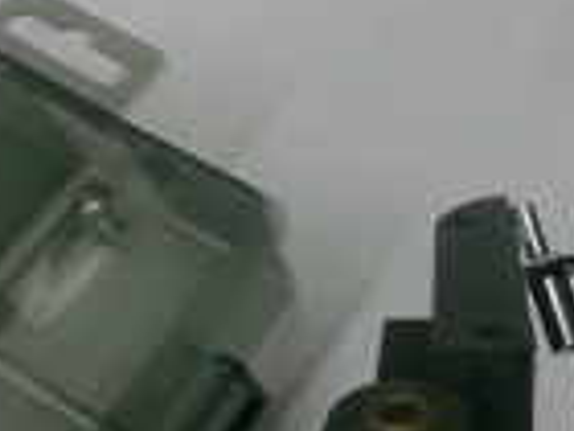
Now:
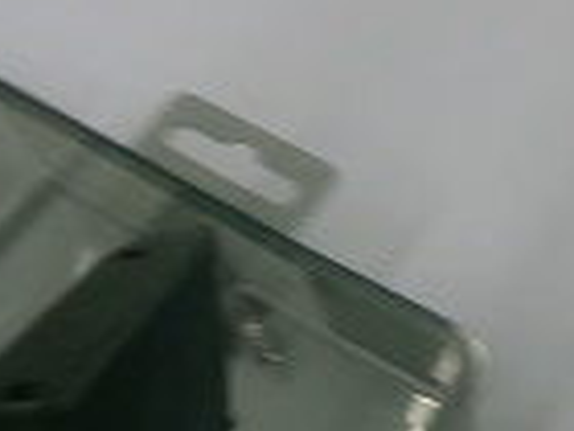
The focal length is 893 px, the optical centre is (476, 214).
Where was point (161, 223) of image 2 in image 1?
[2, 107]
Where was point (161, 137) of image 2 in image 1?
[2, 24]
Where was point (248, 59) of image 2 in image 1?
out of view
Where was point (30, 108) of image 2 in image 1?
out of view
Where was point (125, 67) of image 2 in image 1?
out of view
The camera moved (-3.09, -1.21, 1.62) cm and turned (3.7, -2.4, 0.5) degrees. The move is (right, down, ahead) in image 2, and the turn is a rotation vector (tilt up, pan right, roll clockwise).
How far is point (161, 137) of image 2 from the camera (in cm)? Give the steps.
Match in image 1: (2, 24)
Lens distortion: small
With the camera's turn undone = (2, 24) rotated by (-3.7, 2.4, -0.5) degrees = (53, 91)
Shift in x = 53 − 161 = -108 px
Pixels from centre = 53 − 476 = -423 px
Depth = (focal length × move right − pixels from centre × move ahead) ÷ shift = (893 × (-3.09) − (-423) × 1.62) ÷ (-108) = (-2759.37 − (-685.26)) ÷ (-108) = -2074.11 ÷ (-108) = 19.2 cm
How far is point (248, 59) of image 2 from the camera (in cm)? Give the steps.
Match in image 1: out of view, so can't triangulate
Depth ≈ 23.4 cm
